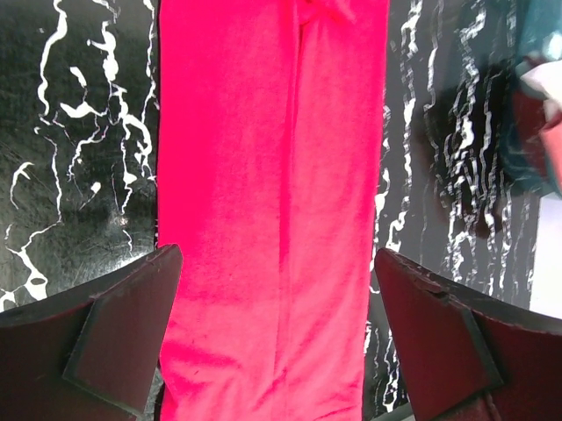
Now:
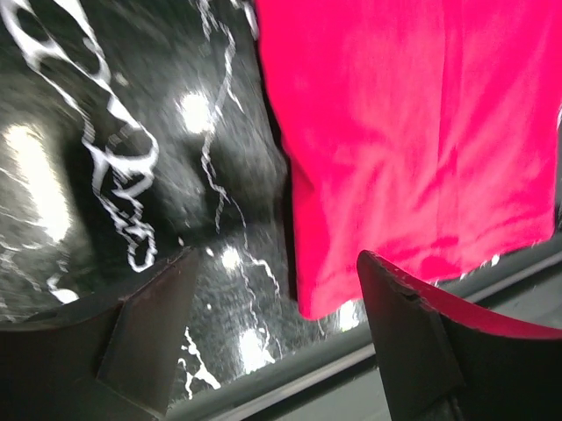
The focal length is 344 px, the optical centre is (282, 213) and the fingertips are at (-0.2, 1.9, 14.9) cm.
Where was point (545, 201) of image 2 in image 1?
[356, 399]
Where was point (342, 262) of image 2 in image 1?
out of view
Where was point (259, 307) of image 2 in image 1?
out of view
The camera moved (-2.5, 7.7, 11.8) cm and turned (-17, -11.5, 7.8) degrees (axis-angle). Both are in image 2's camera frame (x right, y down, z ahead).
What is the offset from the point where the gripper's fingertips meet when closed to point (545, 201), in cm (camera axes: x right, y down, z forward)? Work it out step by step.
In image 1: (356, 399)
Lens distortion: small
Corrected for the turn = (356, 399) rotated by (17, 11.5, -7.8) degrees = (438, 275)
Disparity in x = 438 - 545 = -107 px
Pixels from centre = 438 - 282 = 156 px
Depth = (focal length * move right - pixels from centre * move ahead) / disparity = (344 * (-2.5) - 156 * 11.8) / (-107) = (-860 - 1840.8) / (-107) = -2700.8 / (-107) = 25.2 cm
Right of the camera ~ 19.6 cm
Down from the camera ~ -0.9 cm
Offset = (right, down, depth) - fingertips = (19.6, -0.9, 25.2) - (-0.2, 1.9, 14.9) = (19.8, -2.8, 10.3) cm
Between the fingers? no
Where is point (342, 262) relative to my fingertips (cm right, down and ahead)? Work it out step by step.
In image 1: out of view, so can't triangulate
Depth ~ 18.7 cm
Right of the camera = (x - centre x) * depth / focal length = (342 - 282) * 18.7 / 344 = 3.3 cm
Down from the camera = (y - centre y) * depth / focal length = (262 - 213) * 18.7 / 344 = 2.7 cm
Offset = (right, down, depth) - fingertips = (3.3, 2.7, 18.7) - (-0.2, 1.9, 14.9) = (3.5, 0.8, 3.8) cm
Between the fingers? no
